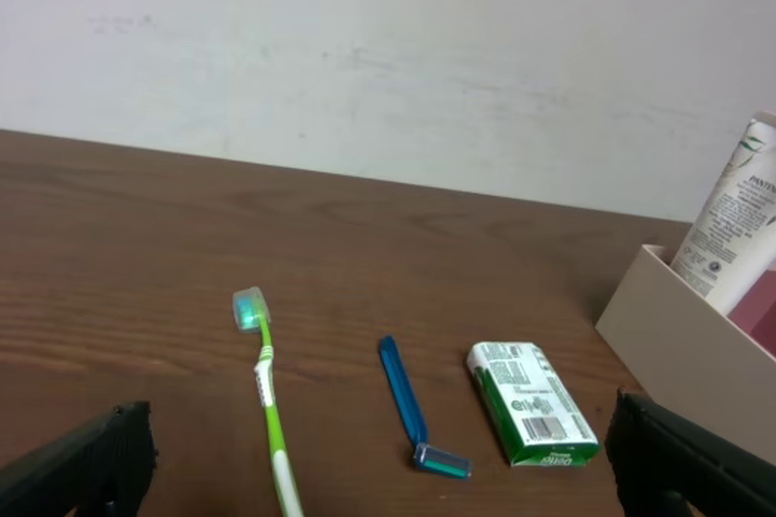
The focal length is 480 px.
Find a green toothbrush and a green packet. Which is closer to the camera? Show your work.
Green toothbrush: pixel (252, 315), depth ≈ 34.5 cm
Green packet: pixel (542, 429), depth ≈ 28.8 cm
Comparison: 28.8 < 34.5
Closer: green packet
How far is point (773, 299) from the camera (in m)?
0.451
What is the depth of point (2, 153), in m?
0.492
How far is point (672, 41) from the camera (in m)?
0.567
